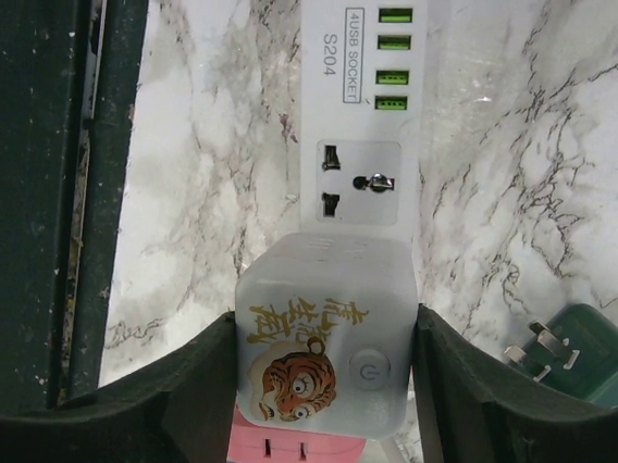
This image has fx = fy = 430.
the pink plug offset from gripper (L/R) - 2.2 centimetres left.
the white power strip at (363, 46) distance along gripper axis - 11.6 centimetres.
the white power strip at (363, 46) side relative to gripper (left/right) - Right.
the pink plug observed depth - 14.6 centimetres.
